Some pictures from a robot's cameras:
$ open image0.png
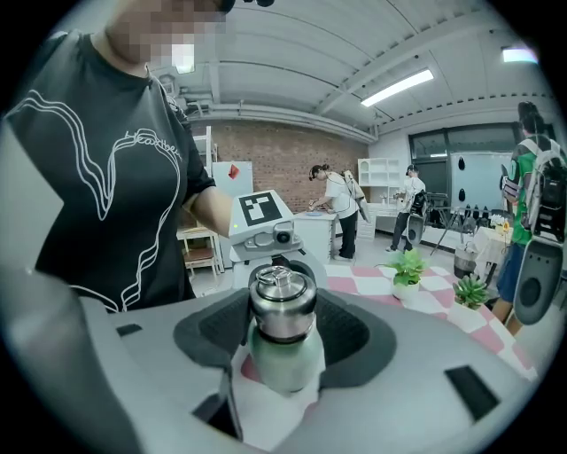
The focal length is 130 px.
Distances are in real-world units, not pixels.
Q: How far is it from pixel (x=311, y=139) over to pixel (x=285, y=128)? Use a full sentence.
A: In the real scene, pixel (x=311, y=139) and pixel (x=285, y=128) are separated by 0.61 meters, point to point.
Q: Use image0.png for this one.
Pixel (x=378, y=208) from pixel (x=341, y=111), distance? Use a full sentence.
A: Measured in 3D, the distance from pixel (x=378, y=208) to pixel (x=341, y=111) is 2.28 meters.
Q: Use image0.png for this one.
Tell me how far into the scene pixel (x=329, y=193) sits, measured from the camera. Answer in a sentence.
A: The distance from the camera to pixel (x=329, y=193) comes out to 1.72 meters.
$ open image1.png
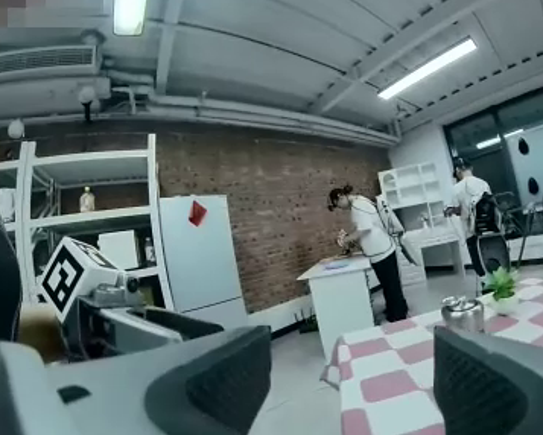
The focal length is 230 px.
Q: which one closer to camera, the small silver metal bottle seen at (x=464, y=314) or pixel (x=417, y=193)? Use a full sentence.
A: Of the small silver metal bottle seen at (x=464, y=314) and pixel (x=417, y=193), the camera is closer to the small silver metal bottle seen at (x=464, y=314).
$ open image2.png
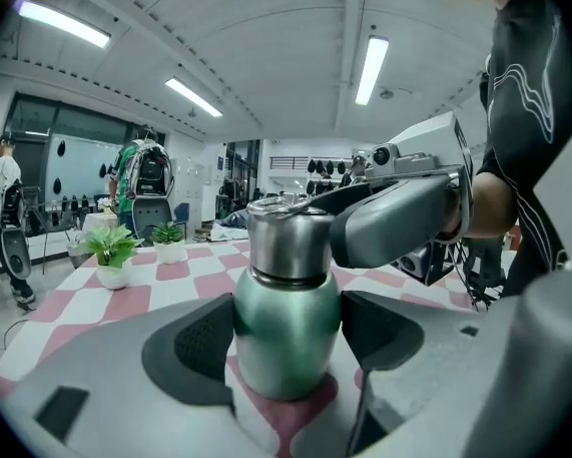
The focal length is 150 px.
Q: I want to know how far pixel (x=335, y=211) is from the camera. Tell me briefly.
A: The photo places pixel (x=335, y=211) at a depth of 0.14 meters.
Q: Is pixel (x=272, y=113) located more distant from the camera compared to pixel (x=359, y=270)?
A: Yes
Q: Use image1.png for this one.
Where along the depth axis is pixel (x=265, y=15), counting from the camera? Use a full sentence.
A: Relative to the camera, pixel (x=265, y=15) sits at a depth of 1.63 meters.
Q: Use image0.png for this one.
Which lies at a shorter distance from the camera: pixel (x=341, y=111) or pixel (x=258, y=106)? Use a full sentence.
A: Between pixel (x=341, y=111) and pixel (x=258, y=106), the one that comes first in depth is pixel (x=258, y=106).
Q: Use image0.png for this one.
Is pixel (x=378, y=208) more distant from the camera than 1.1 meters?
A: Yes
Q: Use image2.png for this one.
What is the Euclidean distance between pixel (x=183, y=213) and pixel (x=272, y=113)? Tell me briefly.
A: Between pixel (x=183, y=213) and pixel (x=272, y=113), the distance is 2.97 meters.
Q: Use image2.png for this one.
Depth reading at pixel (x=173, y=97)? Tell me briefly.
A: Along the camera's viewing axis, pixel (x=173, y=97) is 1.87 meters out.
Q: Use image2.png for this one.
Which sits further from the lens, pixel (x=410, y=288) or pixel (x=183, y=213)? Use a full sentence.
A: As for pixel (x=183, y=213) and pixel (x=410, y=288), the farther away is pixel (x=183, y=213).
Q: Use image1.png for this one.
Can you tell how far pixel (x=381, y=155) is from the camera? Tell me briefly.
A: The depth of pixel (x=381, y=155) is 3.87 meters.
